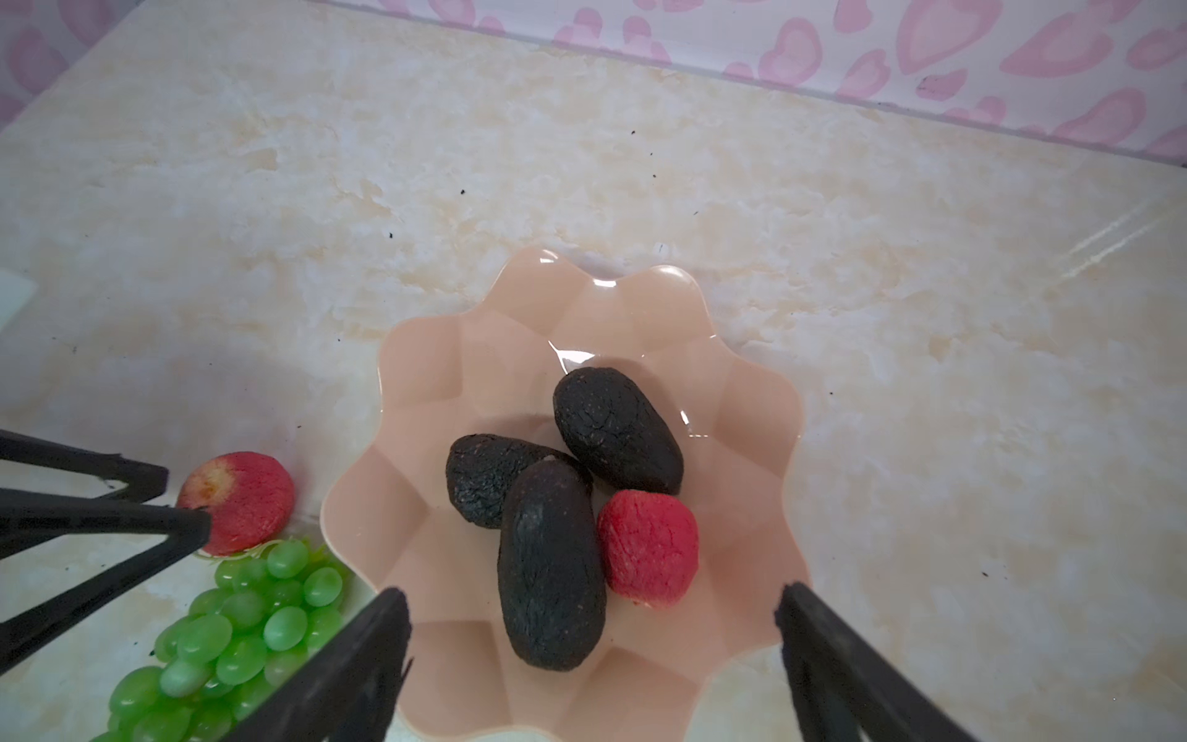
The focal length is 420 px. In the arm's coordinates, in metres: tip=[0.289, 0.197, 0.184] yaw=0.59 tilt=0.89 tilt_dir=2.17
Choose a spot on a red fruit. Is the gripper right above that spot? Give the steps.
Red fruit: pixel (649, 534)
Spot straight below the gripper: (590, 590)
Offset right in the image ≈ 0.029 m
Offset up in the image ≈ 0.023 m
Image right, in the arm's axes = (cos(yaw), sin(yaw)) = (cos(0.59), sin(0.59)) = (0.831, 0.556)
Image up, in the arm's axes = (-sin(yaw), cos(yaw)) = (-0.556, 0.831)
Move = offset right * image right + offset up * image up = 0.029 * (0.831, 0.556) + 0.023 * (-0.556, 0.831) = (0.011, 0.035) m
New position = tip + move = (0.289, 0.197) + (0.011, 0.035) = (0.300, 0.232) m
Distance to move = sqrt(0.011^2 + 0.035^2) = 0.037 m
Lined up (within 0.02 m)? 0.037 >= 0.02, so no
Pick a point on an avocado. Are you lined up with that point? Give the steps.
Avocado: pixel (550, 558)
Spot straight below the gripper: (590, 590)
Offset right in the image ≈ -0.018 m
Offset up in the image ≈ 0.013 m
Image right, in the arm's axes = (cos(yaw), sin(yaw)) = (cos(0.59), sin(0.59)) = (0.831, 0.556)
Image up, in the arm's axes = (-sin(yaw), cos(yaw)) = (-0.556, 0.831)
Move = offset right * image right + offset up * image up = -0.018 * (0.831, 0.556) + 0.013 * (-0.556, 0.831) = (-0.022, 0.001) m
New position = tip + move = (0.289, 0.197) + (-0.022, 0.001) = (0.267, 0.198) m
Distance to move = sqrt((-0.022)^2 + 0.001^2) = 0.022 m
Lined up (within 0.02 m)? 0.022 >= 0.02, so no
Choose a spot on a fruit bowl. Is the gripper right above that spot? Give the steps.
Fruit bowl: pixel (472, 369)
Spot straight below the gripper: (590, 590)
Offset right in the image ≈ -0.077 m
Offset up in the image ≈ 0.122 m
Image right, in the arm's axes = (cos(yaw), sin(yaw)) = (cos(0.59), sin(0.59)) = (0.831, 0.556)
Image up, in the arm's axes = (-sin(yaw), cos(yaw)) = (-0.556, 0.831)
Move = offset right * image right + offset up * image up = -0.077 * (0.831, 0.556) + 0.122 * (-0.556, 0.831) = (-0.132, 0.059) m
New position = tip + move = (0.289, 0.197) + (-0.132, 0.059) = (0.157, 0.256) m
Distance to move = sqrt((-0.132)^2 + 0.059^2) = 0.145 m
Lined up (within 0.02 m)? 0.145 >= 0.02, so no
